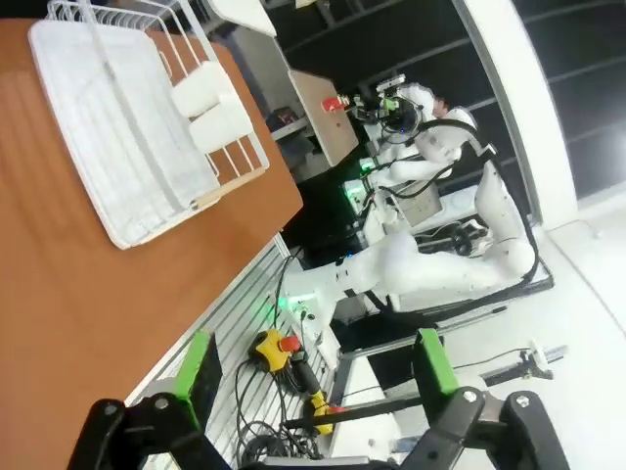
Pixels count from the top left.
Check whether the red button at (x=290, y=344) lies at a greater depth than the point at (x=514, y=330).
no
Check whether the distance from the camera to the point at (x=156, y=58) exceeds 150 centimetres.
no
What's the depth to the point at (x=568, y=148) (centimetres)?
The point at (x=568, y=148) sits about 369.4 centimetres away.
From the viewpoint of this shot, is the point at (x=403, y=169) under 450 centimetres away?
yes
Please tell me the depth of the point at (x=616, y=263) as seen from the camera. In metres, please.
Roughly 2.689 metres.
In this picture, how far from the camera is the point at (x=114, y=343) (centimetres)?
Somewhere near 39.5 centimetres.
